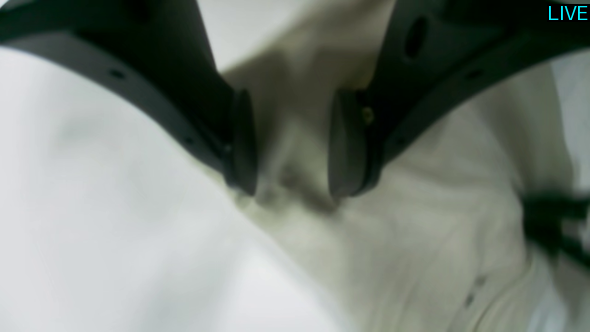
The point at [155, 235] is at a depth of 15 cm.
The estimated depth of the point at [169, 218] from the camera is 16 cm.
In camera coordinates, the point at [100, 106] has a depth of 15 cm.
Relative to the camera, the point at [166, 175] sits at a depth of 16 cm.
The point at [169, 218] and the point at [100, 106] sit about 8 cm from each other.
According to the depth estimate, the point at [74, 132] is 15 cm from the camera.
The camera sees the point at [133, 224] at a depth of 15 cm.
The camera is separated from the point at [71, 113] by 15 cm.
